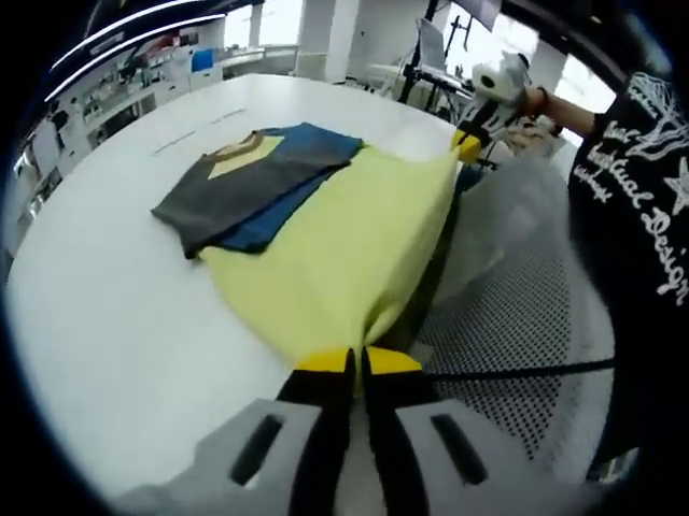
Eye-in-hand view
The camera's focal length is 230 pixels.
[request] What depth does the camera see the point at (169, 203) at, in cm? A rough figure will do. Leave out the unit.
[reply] 24
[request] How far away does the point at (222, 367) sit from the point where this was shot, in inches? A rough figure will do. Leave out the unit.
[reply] 6
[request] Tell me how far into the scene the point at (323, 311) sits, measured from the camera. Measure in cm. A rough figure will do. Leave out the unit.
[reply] 18
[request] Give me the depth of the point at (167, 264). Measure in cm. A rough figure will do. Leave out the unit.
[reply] 20
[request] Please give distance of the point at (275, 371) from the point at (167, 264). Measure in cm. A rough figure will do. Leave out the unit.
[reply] 18
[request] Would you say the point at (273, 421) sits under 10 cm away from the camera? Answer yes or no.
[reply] Yes
